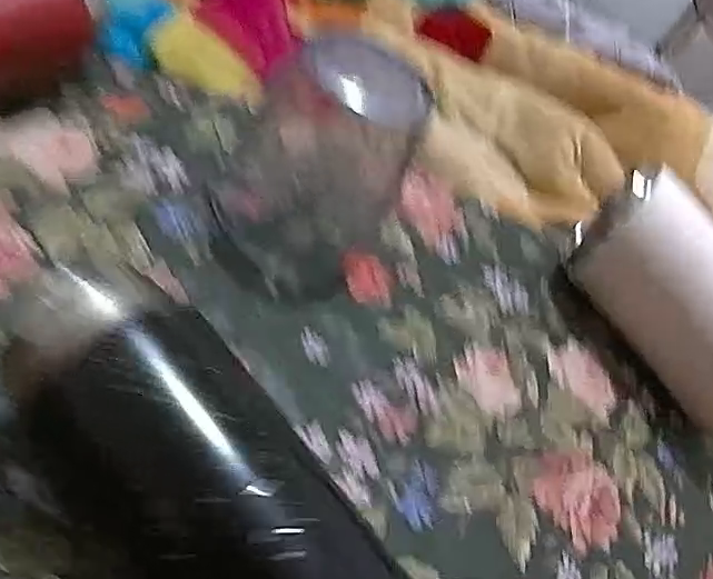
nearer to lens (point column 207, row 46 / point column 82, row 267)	Point column 82, row 267
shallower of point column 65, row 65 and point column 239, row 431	Point column 239, row 431
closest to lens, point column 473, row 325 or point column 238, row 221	Point column 238, row 221
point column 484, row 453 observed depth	0.274 metres
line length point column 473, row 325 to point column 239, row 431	0.178 metres
